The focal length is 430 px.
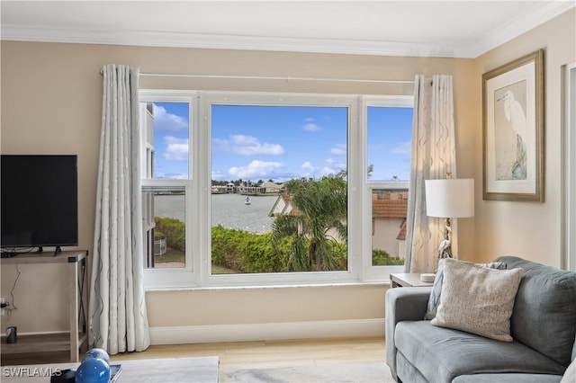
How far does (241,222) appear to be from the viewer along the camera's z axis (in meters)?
3.89

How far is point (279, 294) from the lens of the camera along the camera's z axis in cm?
375

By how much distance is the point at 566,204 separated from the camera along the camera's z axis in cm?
295

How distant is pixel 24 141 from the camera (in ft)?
11.4

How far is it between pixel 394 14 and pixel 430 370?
2437mm

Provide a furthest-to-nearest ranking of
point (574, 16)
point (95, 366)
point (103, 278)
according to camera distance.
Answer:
point (103, 278) > point (574, 16) > point (95, 366)

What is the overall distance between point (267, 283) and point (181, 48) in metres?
2.18

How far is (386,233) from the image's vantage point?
13.1ft

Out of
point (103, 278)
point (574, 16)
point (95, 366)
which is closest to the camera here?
point (95, 366)

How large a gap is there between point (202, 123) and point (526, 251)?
2.82 meters

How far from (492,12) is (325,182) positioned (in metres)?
1.88

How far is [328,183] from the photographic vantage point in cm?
396

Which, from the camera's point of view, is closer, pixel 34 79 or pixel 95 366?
pixel 95 366

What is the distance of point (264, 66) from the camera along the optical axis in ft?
12.3

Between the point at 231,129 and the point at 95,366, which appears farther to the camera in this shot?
the point at 231,129

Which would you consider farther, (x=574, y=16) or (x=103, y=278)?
(x=103, y=278)

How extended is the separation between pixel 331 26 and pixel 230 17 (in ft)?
2.63

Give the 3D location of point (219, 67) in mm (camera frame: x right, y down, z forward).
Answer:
(-593, -1066, 3705)

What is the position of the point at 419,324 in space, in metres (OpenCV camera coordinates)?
(0.82, 0.83, 2.69)

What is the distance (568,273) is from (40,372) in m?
2.75

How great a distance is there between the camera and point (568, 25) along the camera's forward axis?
2.90 meters

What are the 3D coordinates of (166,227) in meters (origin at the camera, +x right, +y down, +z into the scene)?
(-1.06, 0.32, 3.75)

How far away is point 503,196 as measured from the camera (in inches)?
139
